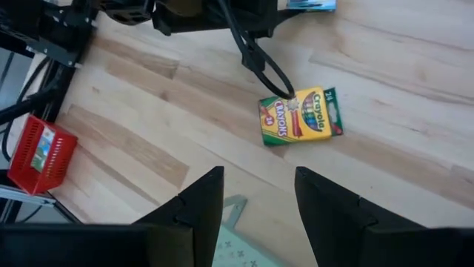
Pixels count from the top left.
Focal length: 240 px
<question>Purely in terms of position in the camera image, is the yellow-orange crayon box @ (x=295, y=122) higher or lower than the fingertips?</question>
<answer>In the camera image, the yellow-orange crayon box @ (x=295, y=122) appears higher than the fingertips.</answer>
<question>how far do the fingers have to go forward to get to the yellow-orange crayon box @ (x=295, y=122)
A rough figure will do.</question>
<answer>Roughly 237 mm ahead of the tips.</answer>
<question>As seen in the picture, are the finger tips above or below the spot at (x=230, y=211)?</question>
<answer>In the picture, the finger tips are above the spot at (x=230, y=211).</answer>
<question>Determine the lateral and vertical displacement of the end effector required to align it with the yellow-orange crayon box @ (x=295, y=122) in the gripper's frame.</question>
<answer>Go 73 mm to the right and 50 mm down.</answer>
